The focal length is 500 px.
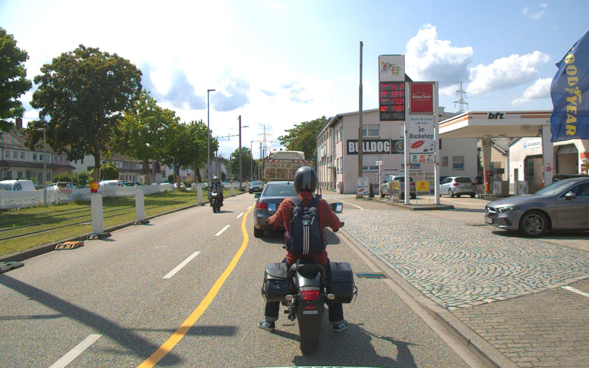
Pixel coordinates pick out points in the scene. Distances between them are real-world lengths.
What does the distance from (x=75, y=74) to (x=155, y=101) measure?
23.4 metres

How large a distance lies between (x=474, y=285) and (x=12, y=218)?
22.0m

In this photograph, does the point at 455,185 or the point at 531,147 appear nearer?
the point at 455,185

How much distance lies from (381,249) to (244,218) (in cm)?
950

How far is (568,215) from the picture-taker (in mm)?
12118

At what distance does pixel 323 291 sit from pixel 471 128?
28509 millimetres

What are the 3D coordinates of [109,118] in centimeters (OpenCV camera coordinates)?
(-1618, -546, 4404)

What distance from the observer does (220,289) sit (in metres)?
7.17

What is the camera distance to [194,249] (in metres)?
11.3

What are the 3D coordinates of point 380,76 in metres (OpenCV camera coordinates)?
(4.38, -5.21, 25.37)

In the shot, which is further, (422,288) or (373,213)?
(373,213)

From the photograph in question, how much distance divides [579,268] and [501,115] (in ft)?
73.2

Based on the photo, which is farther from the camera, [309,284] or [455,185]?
[455,185]

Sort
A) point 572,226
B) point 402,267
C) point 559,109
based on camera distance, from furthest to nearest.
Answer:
point 559,109 > point 572,226 > point 402,267

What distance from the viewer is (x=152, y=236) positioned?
1429 centimetres

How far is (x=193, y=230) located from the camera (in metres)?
15.5

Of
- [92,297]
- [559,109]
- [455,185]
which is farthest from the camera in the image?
[455,185]

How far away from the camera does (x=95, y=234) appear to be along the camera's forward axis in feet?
47.2

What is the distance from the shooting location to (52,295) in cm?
704

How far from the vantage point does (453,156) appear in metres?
60.1

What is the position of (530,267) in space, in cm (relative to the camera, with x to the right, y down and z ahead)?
(384, 129, 812)

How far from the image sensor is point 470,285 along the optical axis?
7.15 meters

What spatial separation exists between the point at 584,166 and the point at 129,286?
127 ft
